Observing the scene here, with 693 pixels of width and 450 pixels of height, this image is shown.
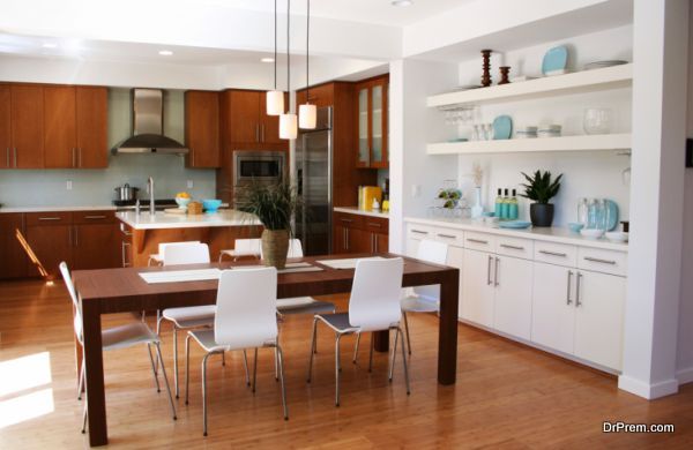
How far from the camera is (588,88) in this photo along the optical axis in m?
4.75

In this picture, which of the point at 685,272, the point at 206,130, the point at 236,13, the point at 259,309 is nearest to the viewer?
the point at 259,309

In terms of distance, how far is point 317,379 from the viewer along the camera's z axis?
4.17 metres

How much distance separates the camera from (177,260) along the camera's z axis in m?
4.42

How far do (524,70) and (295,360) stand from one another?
3136 mm

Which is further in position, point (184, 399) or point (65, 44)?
point (65, 44)

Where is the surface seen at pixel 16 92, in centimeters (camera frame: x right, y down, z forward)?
(-387, -155, 762)

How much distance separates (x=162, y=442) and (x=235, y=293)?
811mm

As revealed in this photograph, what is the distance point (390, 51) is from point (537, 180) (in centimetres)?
185

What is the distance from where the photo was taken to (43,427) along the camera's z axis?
11.1 feet

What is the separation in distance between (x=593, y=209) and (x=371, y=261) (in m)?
2.11

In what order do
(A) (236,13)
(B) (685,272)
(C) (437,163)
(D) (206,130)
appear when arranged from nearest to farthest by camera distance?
1. (B) (685,272)
2. (A) (236,13)
3. (C) (437,163)
4. (D) (206,130)

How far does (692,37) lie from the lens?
12.6 feet

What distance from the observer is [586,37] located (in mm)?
5000

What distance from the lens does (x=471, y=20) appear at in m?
5.23

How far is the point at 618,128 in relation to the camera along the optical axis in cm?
476

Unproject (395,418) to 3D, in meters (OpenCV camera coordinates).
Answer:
(0.27, 1.06, 3.55)

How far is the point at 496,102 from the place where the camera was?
577 cm

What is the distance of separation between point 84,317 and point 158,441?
715 mm

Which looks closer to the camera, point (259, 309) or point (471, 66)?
point (259, 309)

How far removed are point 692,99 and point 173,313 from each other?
134 inches

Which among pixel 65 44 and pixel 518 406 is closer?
pixel 518 406

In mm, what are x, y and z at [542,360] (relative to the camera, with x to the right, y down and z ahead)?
(1392, 965, 4621)
